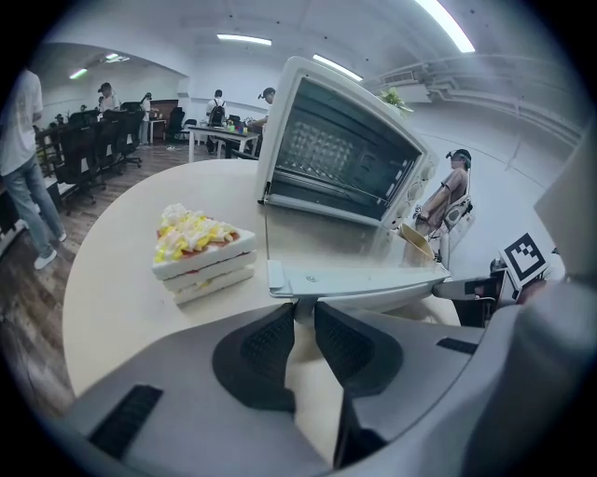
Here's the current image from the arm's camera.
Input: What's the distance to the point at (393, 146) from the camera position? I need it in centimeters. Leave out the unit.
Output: 29.8
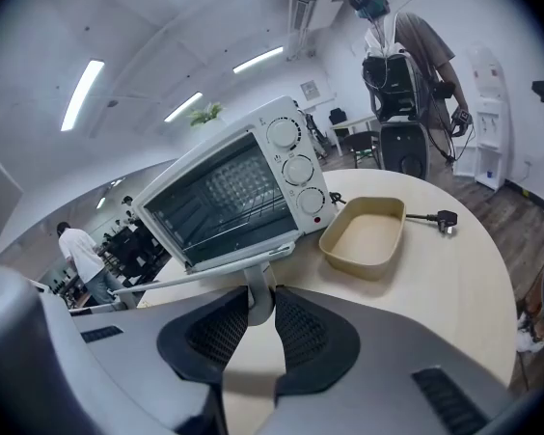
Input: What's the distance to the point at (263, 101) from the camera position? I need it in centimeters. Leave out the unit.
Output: 345.4
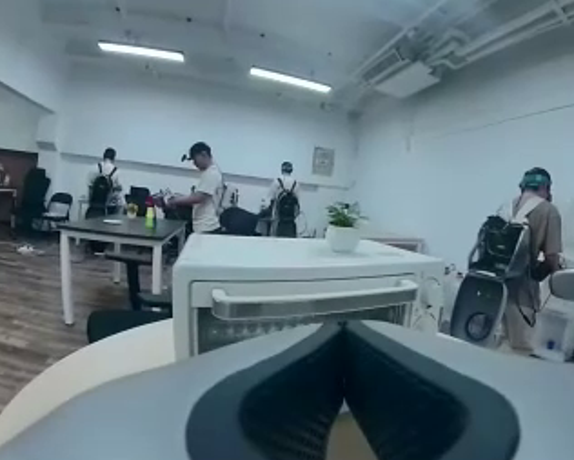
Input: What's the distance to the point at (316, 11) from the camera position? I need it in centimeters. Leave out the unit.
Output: 259.7
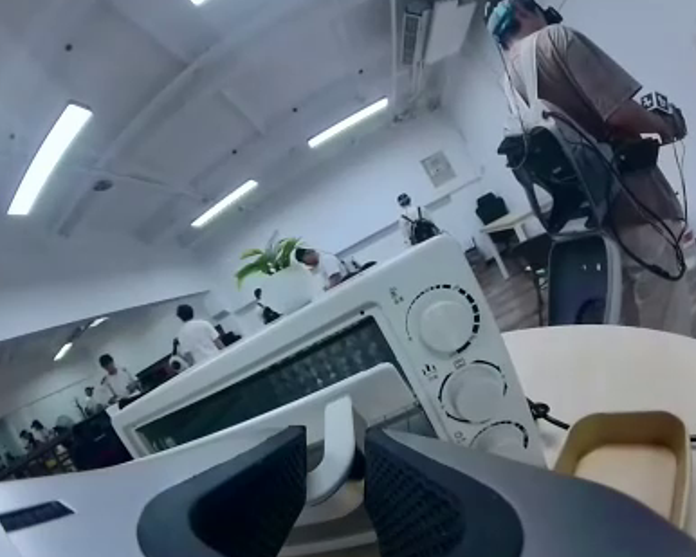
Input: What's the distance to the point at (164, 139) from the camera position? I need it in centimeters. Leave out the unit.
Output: 260.0
